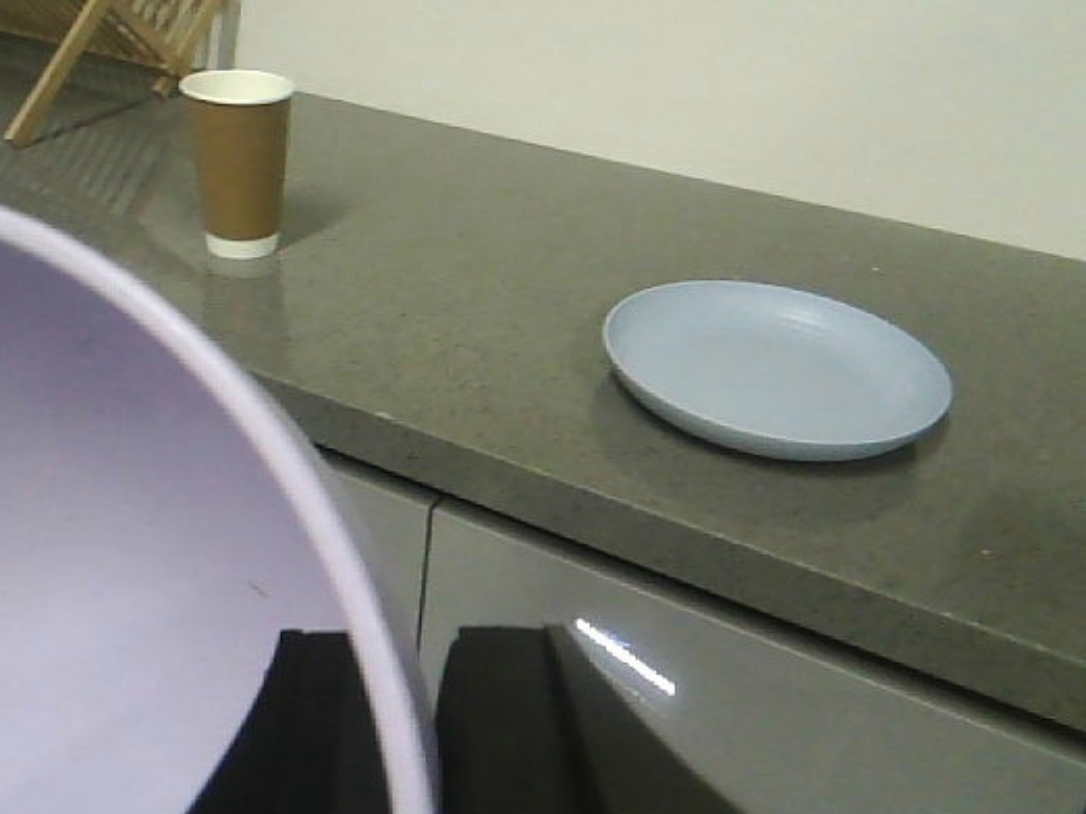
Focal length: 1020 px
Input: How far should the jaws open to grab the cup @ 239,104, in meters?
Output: Just about 0.069 m.
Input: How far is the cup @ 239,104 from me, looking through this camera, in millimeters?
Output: Estimated at 763 mm.
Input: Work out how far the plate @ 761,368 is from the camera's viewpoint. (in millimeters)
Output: The depth is 714 mm.
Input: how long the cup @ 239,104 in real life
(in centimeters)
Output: Probably 15.2 cm.
